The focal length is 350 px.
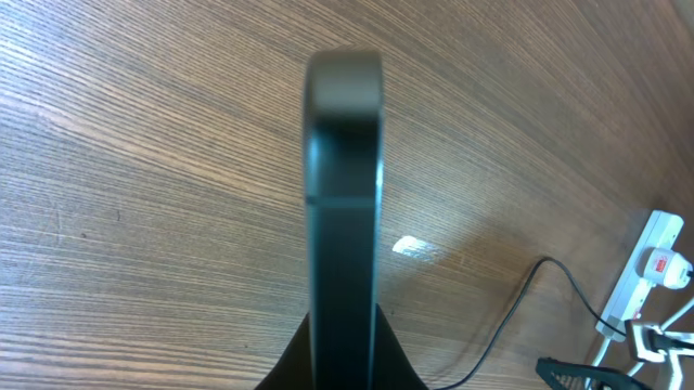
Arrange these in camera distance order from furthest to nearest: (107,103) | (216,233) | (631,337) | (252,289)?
(631,337) > (252,289) > (216,233) > (107,103)

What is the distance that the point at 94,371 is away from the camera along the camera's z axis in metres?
0.233

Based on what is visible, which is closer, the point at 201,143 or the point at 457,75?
the point at 201,143

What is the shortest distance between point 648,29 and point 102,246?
591 millimetres

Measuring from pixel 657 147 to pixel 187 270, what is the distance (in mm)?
608

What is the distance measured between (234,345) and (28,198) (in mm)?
166

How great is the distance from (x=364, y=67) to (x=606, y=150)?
0.500m

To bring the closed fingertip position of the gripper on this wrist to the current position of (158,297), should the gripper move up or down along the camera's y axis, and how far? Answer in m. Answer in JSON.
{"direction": "down", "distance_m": 0.036}

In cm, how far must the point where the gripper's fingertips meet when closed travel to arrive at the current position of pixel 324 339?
3.7

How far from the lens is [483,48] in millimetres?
312

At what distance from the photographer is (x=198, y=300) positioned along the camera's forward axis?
0.253 meters

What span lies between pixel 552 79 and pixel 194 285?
38.6 cm

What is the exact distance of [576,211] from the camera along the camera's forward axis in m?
0.434

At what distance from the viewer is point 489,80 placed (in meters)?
0.324

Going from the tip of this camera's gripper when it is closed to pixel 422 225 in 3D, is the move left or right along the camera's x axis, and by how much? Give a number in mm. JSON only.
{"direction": "right", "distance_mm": 71}

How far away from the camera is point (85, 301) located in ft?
0.725

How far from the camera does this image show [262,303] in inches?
10.85

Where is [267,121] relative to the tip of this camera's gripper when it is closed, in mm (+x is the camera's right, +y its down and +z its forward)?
(-55, -86, 150)

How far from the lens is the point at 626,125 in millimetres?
438

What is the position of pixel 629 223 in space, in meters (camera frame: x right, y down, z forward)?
(0.406, 0.040, 0.500)

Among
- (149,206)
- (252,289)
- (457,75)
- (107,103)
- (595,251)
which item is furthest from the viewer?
(595,251)

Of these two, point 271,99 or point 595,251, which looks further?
point 595,251

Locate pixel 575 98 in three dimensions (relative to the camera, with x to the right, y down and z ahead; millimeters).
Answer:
(250, -108, 383)

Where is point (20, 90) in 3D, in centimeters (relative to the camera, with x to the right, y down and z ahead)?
(-17.4, -5.6, 18.5)

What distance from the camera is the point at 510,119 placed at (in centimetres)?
34.7

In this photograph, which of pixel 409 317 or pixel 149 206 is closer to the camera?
pixel 149 206

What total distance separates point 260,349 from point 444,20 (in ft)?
1.013
